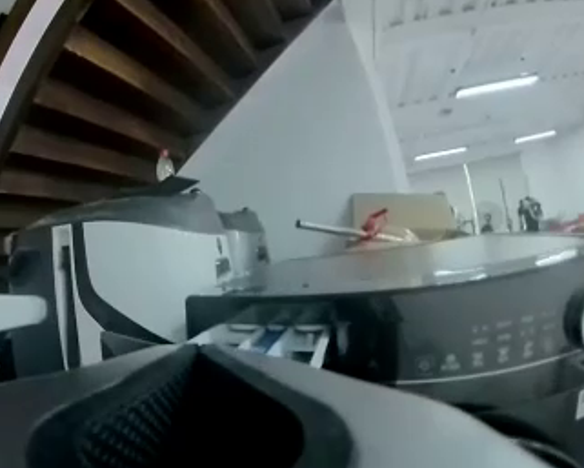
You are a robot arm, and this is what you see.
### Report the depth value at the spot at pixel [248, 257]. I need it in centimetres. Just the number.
133.5

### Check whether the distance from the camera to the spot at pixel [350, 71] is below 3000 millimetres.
yep

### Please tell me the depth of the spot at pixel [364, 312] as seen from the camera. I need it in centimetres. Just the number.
28.8

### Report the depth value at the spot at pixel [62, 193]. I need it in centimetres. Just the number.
122.6

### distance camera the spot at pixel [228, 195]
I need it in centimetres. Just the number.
183.8

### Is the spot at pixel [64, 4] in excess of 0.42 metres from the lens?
yep

